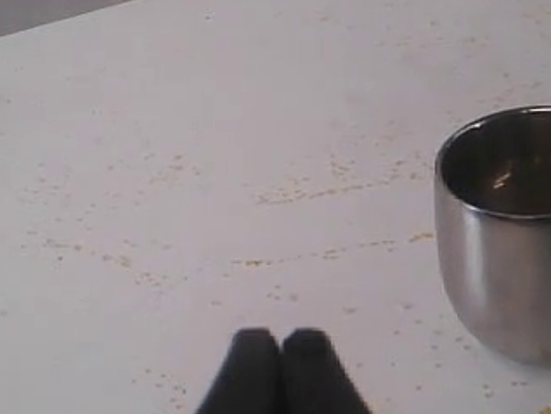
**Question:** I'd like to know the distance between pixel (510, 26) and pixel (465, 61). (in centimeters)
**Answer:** 4.7

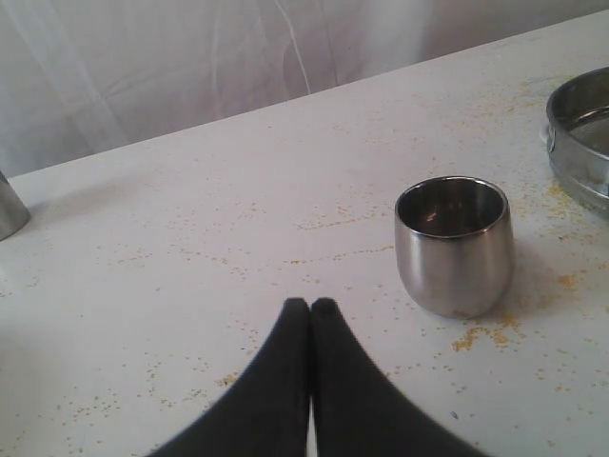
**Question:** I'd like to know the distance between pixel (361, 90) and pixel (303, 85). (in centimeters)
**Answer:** 14.0

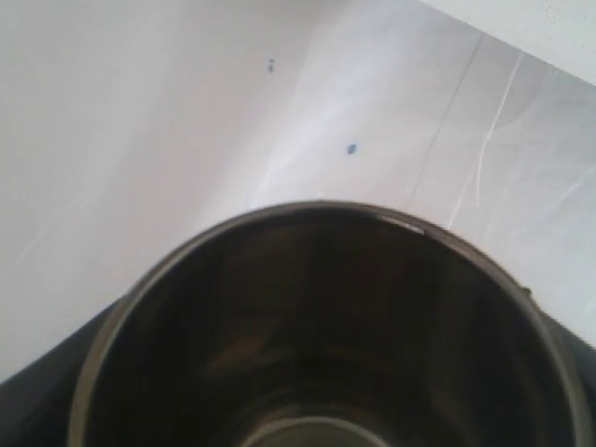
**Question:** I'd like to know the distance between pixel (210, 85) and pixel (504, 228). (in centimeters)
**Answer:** 35.4

